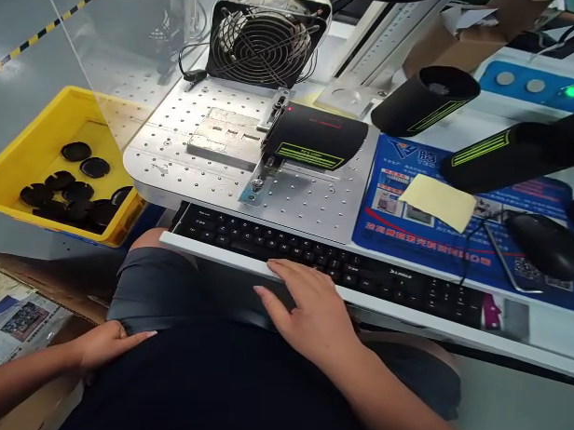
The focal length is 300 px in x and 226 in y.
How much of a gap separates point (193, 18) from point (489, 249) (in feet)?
2.251

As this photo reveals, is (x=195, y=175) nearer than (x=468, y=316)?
Yes

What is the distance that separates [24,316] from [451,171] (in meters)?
0.948

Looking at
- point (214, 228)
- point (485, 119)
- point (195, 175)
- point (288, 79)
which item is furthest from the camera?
point (485, 119)

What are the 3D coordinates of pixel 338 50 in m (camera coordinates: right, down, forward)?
(0.094, -0.410, 0.571)

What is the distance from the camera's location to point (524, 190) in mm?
593

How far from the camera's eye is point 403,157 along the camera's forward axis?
0.532 metres

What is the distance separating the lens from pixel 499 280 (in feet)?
1.643

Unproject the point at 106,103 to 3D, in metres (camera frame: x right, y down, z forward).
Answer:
(-0.279, -0.233, 0.393)

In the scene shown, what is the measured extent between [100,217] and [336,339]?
62.7 cm

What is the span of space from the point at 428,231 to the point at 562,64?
0.484 metres

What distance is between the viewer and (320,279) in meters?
0.385

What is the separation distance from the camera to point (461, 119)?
614 mm

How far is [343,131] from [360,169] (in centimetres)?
13.5

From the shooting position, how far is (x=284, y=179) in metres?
0.445

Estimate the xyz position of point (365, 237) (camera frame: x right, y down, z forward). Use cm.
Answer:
(9.8, 3.7, 45.4)

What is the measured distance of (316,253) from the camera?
18.77 inches

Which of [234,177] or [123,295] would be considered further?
[123,295]

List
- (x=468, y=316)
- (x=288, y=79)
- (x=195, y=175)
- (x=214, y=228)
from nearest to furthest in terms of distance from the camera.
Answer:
(x=195, y=175) → (x=214, y=228) → (x=288, y=79) → (x=468, y=316)

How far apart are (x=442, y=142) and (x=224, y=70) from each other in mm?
396

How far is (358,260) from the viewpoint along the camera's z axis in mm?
494

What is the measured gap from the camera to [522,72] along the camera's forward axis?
611mm
